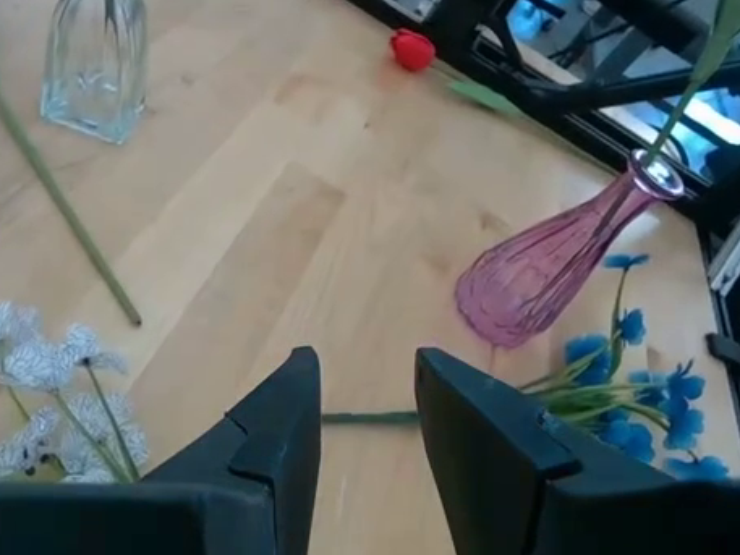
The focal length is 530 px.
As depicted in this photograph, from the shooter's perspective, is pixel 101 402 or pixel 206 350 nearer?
pixel 101 402

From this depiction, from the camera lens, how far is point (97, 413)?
0.750 feet

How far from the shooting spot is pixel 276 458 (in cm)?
6.1

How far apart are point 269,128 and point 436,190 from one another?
150 millimetres

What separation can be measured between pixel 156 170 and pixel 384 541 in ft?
0.851

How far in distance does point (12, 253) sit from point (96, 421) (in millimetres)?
104

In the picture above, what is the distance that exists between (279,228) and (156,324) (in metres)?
0.112

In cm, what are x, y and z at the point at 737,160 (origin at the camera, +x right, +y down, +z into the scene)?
(40.5, -12.9, 62.3)

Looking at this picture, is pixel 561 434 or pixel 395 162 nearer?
pixel 561 434

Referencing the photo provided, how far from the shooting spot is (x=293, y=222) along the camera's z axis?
36.1 cm

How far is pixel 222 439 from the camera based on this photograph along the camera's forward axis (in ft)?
0.213

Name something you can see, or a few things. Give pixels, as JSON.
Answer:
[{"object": "green stem", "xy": [693, 88]}]

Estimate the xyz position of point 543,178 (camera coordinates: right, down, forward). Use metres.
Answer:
(0.172, -0.099, 0.548)

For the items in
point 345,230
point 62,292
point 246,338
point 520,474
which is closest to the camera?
point 520,474

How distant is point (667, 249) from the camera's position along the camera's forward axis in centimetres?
58.2

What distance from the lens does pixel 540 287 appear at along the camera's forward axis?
1.170ft

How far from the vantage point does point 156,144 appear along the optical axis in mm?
342

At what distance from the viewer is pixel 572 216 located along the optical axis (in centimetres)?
33.3
